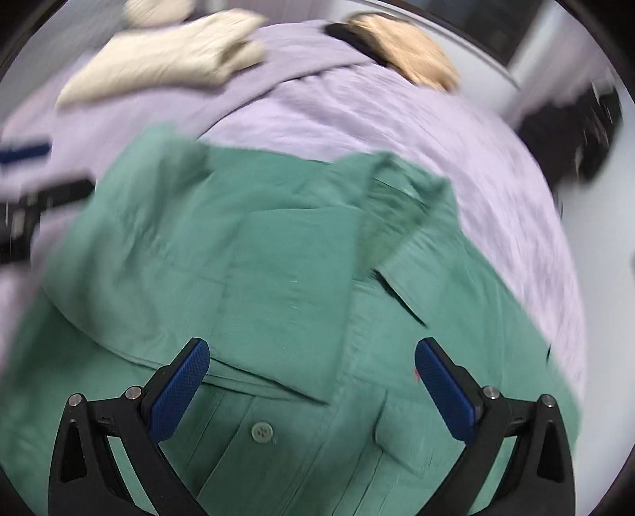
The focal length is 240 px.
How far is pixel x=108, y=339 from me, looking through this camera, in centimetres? 12.3
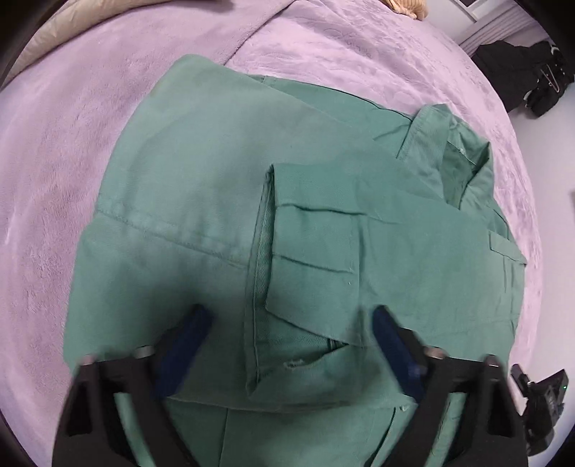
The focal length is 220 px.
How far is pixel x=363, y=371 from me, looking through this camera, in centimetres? 10.4
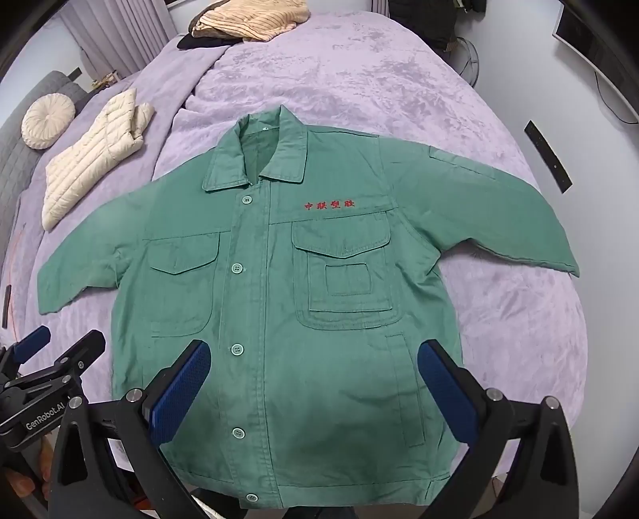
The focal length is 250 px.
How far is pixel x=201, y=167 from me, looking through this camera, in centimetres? 39.8
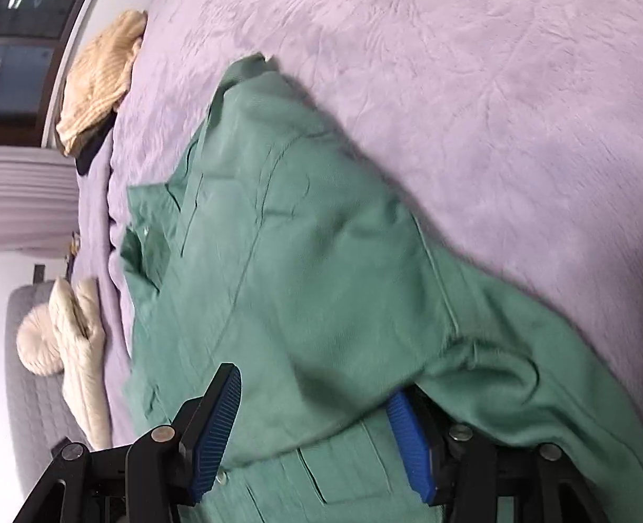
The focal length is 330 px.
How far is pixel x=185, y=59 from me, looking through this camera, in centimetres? 33.2
